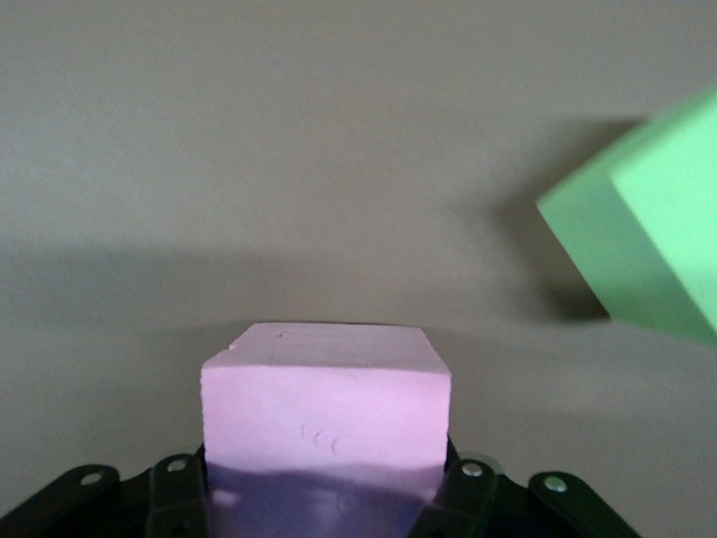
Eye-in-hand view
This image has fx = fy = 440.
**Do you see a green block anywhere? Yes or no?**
yes

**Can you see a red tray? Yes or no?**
no

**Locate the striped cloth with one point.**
I'd need a view that shows the striped cloth, and this one doesn't.

